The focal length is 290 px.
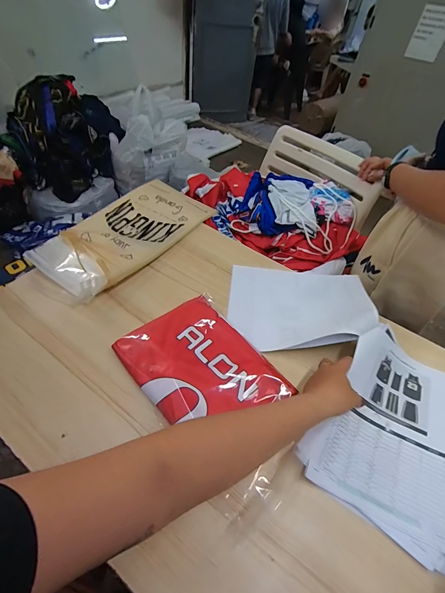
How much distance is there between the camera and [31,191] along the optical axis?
161.1 centimetres

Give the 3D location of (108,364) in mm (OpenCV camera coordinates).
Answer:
(-201, 120, 517)

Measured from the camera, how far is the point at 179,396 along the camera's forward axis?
0.47 meters

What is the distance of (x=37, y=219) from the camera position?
5.270 ft

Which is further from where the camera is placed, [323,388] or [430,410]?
[430,410]

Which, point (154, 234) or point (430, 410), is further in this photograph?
point (154, 234)

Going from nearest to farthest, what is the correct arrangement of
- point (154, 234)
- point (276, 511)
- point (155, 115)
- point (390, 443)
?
point (276, 511)
point (390, 443)
point (154, 234)
point (155, 115)

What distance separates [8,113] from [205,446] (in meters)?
2.12

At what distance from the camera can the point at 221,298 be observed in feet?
2.19

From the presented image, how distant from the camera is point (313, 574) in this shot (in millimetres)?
360

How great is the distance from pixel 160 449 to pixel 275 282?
470 millimetres

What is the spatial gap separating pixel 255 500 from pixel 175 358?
0.780 feet

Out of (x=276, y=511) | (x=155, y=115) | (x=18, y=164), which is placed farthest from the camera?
(x=155, y=115)

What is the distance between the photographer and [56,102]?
1555 mm

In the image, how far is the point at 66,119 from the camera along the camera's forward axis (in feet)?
5.11

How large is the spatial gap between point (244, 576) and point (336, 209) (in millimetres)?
887

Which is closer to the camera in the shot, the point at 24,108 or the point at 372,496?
the point at 372,496

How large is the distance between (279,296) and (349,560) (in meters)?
0.43

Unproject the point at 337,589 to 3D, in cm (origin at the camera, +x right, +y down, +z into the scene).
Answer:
(13.9, 35.5, 35.2)

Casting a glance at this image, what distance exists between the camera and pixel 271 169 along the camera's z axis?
1080mm

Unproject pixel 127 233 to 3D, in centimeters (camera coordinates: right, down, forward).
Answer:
(-22.9, -15.1, 71.1)

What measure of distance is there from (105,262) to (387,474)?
619mm

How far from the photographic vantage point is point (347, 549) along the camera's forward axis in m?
0.37
